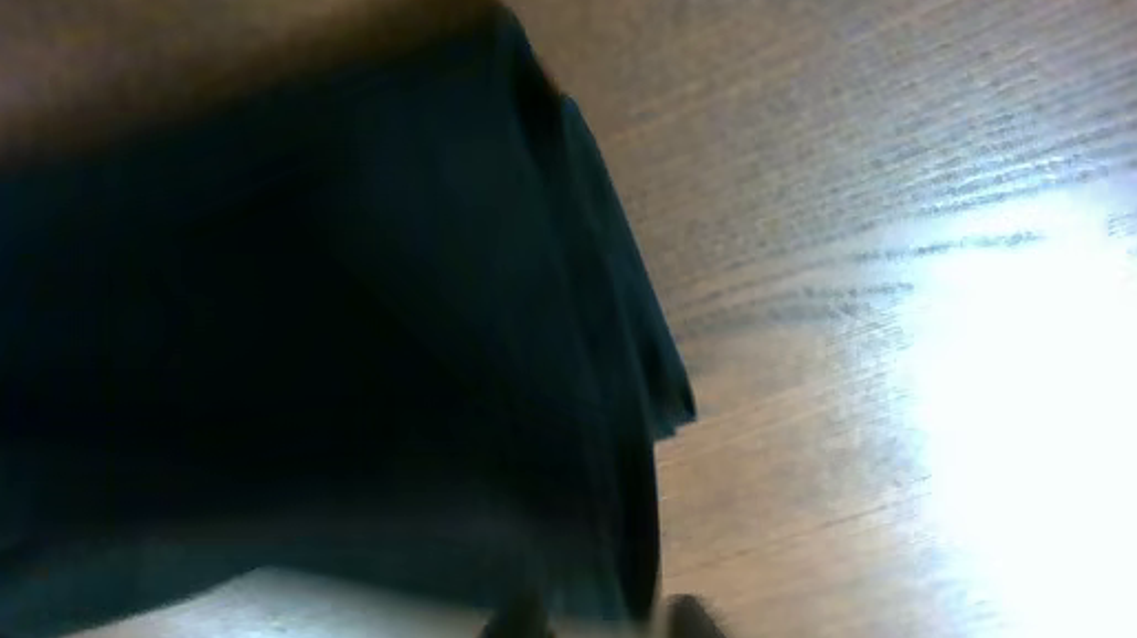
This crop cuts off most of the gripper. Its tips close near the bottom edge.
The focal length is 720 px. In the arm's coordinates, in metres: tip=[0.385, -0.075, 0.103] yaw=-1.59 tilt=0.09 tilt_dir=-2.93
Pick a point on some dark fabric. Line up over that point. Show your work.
Dark fabric: at (292, 349)
Spot straight below the gripper: (601, 299)
Gap right in the picture ≈ -0.085 m
Gap up in the picture ≈ -0.016 m
Picture right, in the arm's axes = (cos(yaw), sin(yaw)) = (cos(-1.59), sin(-1.59)) = (-0.019, -1.000)
Picture up, in the arm's axes = (-sin(yaw), cos(yaw)) = (1.000, -0.019)
Move = gap right × picture right + gap up × picture up = -0.085 × (-0.019, -1.000) + (-0.016) × (1.000, -0.019) = (-0.014, 0.085) m
Goal = tip + move = (0.385, -0.075) + (-0.014, 0.085) = (0.371, 0.010) m
Distance to move = √((-0.014)² + 0.085²) = 0.086 m
Lined up already (within 0.02 m)? 0.086 ≥ 0.02, so no
